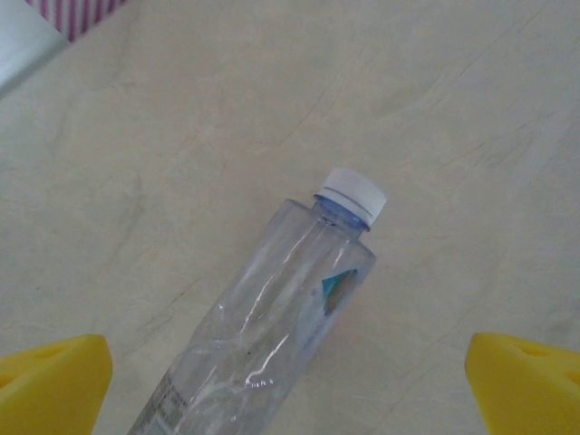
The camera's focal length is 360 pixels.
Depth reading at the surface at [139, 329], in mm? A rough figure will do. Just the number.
214

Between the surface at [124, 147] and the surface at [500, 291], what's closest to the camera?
surface at [500, 291]

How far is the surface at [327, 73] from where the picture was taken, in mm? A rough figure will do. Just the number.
225

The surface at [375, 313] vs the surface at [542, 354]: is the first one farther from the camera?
yep

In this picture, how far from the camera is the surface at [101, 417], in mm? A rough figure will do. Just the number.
208

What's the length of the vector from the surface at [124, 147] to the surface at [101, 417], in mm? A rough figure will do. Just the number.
167

